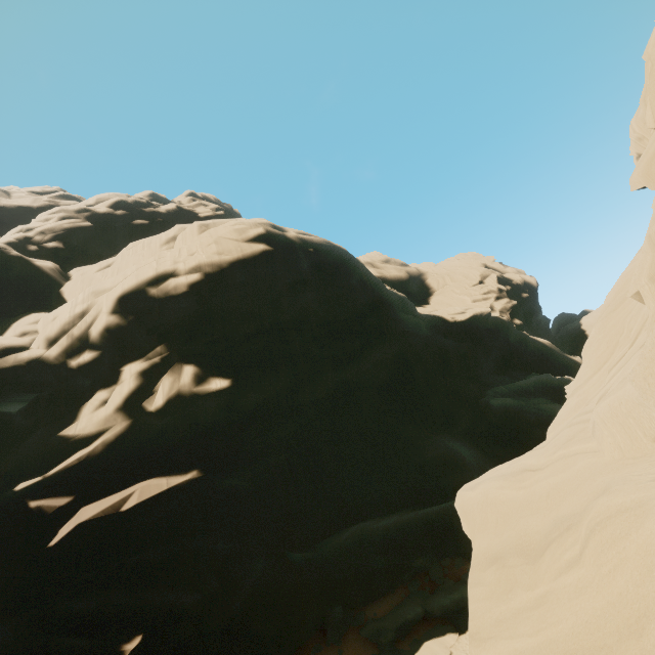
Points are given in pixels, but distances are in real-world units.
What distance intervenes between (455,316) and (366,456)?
93.1 feet

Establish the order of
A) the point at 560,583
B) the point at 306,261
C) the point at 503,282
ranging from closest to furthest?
the point at 560,583
the point at 306,261
the point at 503,282

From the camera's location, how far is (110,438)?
2144cm

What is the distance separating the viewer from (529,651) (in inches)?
171

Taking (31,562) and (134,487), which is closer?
(31,562)

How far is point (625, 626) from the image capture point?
3.31m

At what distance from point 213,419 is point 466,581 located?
20539mm

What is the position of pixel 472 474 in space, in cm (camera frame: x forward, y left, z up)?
(2686, -1188, -1204)

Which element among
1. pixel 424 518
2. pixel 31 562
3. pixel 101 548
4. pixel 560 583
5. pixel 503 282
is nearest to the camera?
pixel 560 583

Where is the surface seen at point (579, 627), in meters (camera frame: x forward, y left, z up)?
(3.87, -2.98, -3.55)

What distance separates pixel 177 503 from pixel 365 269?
31.0 metres

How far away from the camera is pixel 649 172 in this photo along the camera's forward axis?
11.1 metres

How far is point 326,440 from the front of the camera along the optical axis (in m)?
25.9

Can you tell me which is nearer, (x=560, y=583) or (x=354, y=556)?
(x=560, y=583)

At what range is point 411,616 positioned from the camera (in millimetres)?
20000

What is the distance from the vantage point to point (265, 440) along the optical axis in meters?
23.9

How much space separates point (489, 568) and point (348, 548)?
19988 millimetres

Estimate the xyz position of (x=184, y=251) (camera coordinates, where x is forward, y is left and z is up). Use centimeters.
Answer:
(3011, 1313, 701)

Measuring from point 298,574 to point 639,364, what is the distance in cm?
2370

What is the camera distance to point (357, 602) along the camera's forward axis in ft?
72.3

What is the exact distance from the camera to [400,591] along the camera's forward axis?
883 inches

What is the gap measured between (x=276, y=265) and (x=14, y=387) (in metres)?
21.8

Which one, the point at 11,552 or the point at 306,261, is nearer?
the point at 11,552
